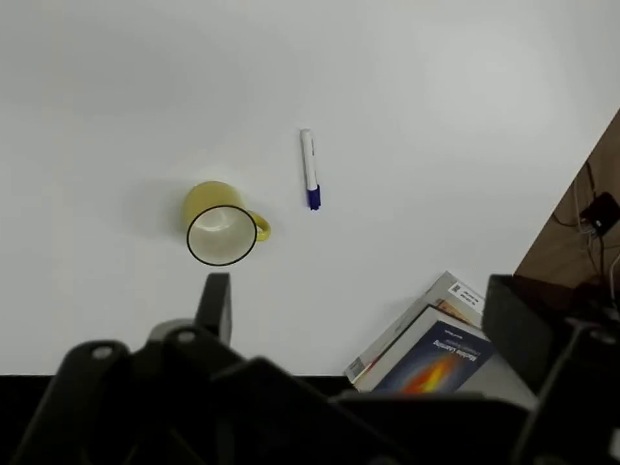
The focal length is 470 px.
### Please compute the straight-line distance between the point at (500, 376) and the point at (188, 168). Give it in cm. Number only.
88.3

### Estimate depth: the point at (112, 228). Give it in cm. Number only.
66.5

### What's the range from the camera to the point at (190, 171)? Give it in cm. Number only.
65.9

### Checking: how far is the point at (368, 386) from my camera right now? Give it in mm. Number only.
964

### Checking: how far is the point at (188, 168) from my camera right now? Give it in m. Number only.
0.654

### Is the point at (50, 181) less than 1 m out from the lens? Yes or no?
Yes.

